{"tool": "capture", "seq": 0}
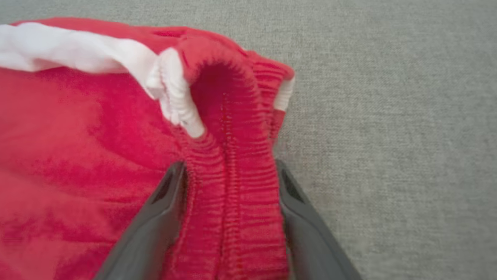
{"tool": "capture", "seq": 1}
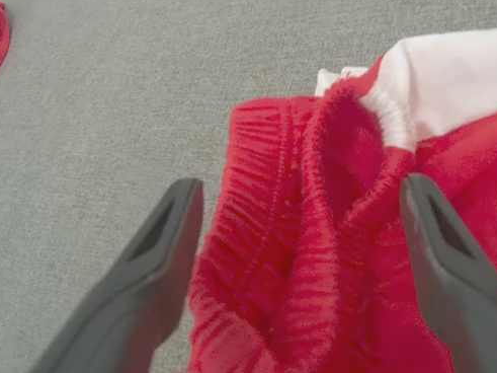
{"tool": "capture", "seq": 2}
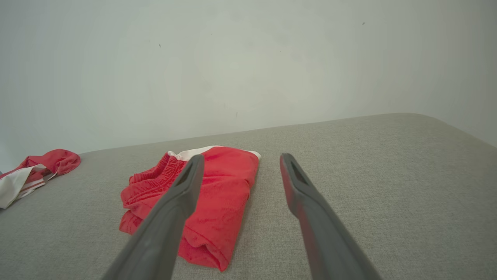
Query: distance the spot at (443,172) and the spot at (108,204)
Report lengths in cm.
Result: The direct distance between the spot at (443,172) and the spot at (108,204) works out to 49.2cm.
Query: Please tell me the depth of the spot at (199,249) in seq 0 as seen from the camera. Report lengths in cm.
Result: The spot at (199,249) in seq 0 sits 8.6cm from the camera.
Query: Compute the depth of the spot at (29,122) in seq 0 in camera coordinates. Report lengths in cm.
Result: The range from the camera to the spot at (29,122) in seq 0 is 12.8cm.
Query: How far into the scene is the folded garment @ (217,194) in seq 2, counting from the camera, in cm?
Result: The distance from the camera to the folded garment @ (217,194) in seq 2 is 21.8cm.
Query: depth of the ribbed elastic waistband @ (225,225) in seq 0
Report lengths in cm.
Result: Measured from the camera, the ribbed elastic waistband @ (225,225) in seq 0 is 9.1cm away.
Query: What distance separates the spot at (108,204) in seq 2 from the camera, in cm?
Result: The range from the camera to the spot at (108,204) in seq 2 is 29.8cm.
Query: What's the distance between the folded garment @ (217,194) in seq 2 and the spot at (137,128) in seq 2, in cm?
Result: A string stretched from the folded garment @ (217,194) in seq 2 to the spot at (137,128) in seq 2 would measure 63.1cm.
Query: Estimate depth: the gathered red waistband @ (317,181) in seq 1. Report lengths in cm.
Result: The camera sees the gathered red waistband @ (317,181) in seq 1 at a depth of 14.6cm.
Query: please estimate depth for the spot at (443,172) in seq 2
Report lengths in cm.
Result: The camera sees the spot at (443,172) in seq 2 at a depth of 24.4cm.
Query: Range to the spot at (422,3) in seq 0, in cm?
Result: Looking through the camera, the spot at (422,3) in seq 0 is about 15.6cm away.
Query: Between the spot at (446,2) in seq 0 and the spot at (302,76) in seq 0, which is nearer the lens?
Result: The nearer to the camera, of the spot at (302,76) in seq 0 and the spot at (446,2) in seq 0, is the spot at (302,76) in seq 0.
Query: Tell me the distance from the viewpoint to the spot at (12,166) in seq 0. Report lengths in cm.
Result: The camera sees the spot at (12,166) in seq 0 at a depth of 11.4cm.
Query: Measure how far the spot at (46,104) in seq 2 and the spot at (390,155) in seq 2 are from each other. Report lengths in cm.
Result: Going straight from the spot at (46,104) in seq 2 to the spot at (390,155) in seq 2 covers 110.6cm.
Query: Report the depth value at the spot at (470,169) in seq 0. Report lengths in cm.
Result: In camera coordinates, the spot at (470,169) in seq 0 has a depth of 10.0cm.
